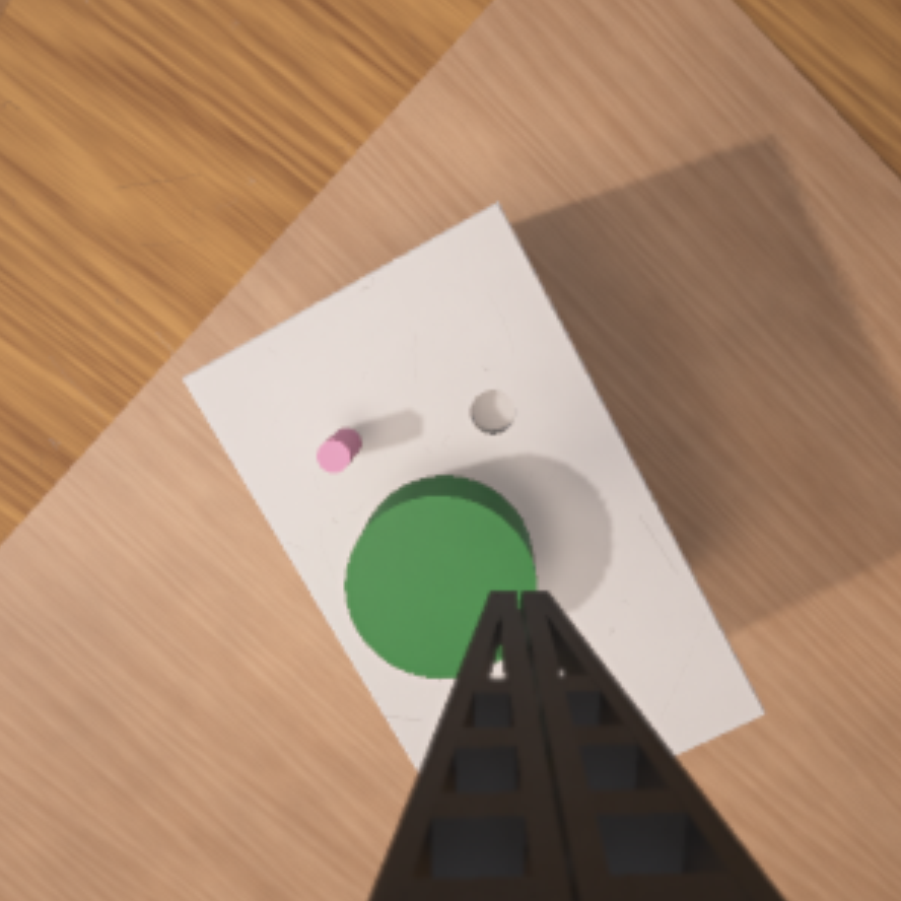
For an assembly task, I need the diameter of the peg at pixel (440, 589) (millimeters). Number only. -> 38
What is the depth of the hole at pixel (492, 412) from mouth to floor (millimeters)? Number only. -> 5
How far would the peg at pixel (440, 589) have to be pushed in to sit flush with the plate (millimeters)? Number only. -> 16
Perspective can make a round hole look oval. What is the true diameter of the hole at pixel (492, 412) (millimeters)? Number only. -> 10
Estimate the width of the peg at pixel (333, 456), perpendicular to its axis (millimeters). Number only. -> 7
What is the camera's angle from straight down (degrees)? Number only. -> 14
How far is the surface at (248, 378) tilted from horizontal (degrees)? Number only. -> 0
